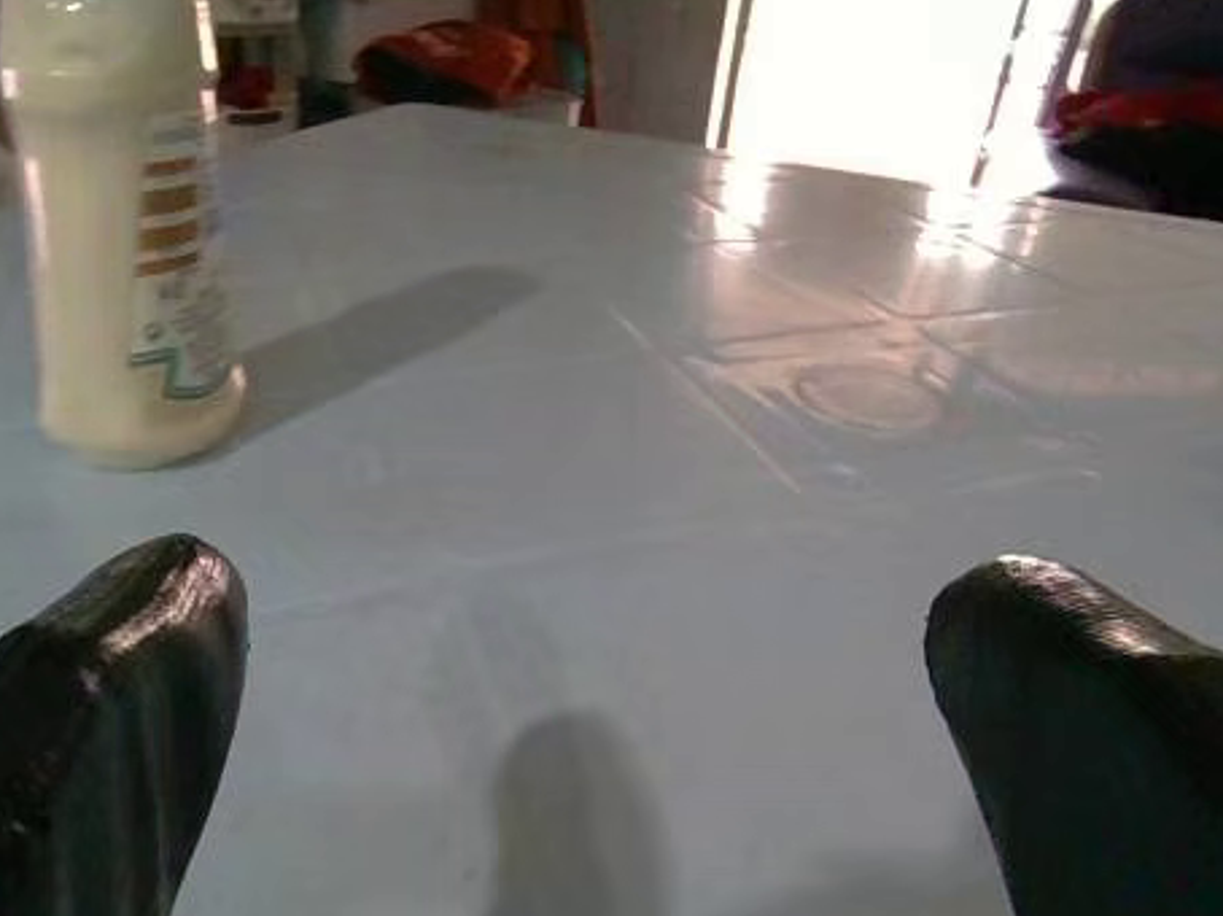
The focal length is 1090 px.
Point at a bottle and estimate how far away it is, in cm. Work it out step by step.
Location: (125, 214)
Edges: (24, 184), (212, 166)
Span in the image = √((212 − 24)² + (184 − 166)²) = 189 px
Physical span ≈ 3.9 cm
Distance from the camera = focal length × physical span / span in the image = 1090 × 3.9 / 189 = 22.5 cm
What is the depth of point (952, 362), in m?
0.391
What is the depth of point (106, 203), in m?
0.231
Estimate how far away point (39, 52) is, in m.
0.218
